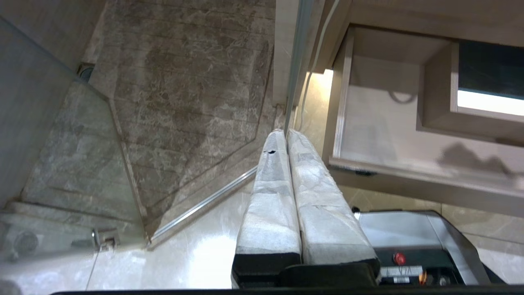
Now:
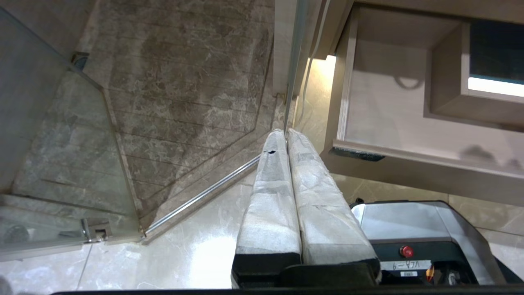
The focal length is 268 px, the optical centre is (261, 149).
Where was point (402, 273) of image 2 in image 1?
[395, 279]
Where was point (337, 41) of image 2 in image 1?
[335, 56]
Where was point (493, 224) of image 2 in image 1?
[483, 232]
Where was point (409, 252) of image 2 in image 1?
[401, 259]
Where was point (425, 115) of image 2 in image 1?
[417, 129]
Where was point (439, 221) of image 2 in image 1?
[431, 230]
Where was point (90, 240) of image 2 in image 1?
[100, 248]
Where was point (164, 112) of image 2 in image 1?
[168, 122]
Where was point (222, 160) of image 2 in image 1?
[223, 169]
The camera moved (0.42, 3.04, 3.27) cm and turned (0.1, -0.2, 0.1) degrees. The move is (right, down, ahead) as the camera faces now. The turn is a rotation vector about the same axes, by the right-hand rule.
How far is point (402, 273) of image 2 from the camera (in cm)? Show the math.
In image 1: (395, 279)
Lens distortion: small
With the camera's turn undone = (395, 279) rotated by (-0.1, 0.2, -0.1) degrees = (397, 280)
Disparity in y = 280 - 273 = 7 px, too small to triangulate
Estimated depth ≈ 58.1 cm
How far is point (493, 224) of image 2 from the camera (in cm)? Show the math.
In image 1: (483, 232)
Lens distortion: small
With the camera's turn undone = (483, 232) rotated by (-0.1, 0.2, -0.1) degrees = (485, 232)
Disparity in x = 485 - 493 = -8 px, too small to triangulate
Estimated depth ≈ 81.7 cm
